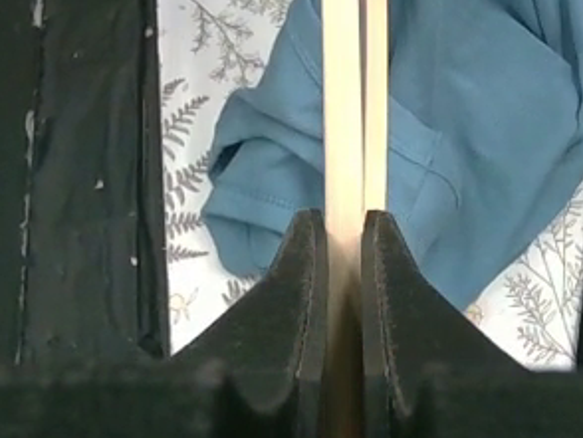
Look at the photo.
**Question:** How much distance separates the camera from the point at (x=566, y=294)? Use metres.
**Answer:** 0.40

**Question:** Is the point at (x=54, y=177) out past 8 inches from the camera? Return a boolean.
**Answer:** True

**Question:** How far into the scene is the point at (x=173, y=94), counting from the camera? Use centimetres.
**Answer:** 47

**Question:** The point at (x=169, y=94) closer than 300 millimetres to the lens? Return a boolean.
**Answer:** False

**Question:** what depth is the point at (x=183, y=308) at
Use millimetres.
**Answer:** 424

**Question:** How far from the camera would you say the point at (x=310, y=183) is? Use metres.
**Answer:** 0.39

